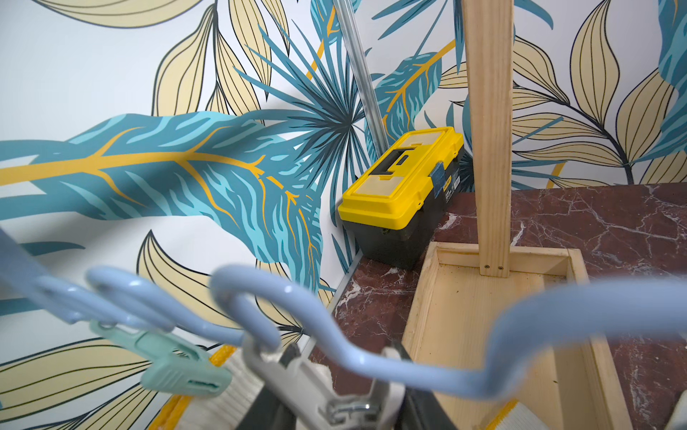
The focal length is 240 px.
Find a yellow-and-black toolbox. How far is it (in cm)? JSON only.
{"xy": [394, 203], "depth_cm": 45.8}
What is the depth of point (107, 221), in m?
0.274
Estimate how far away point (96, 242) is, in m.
0.265
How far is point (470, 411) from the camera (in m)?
0.319
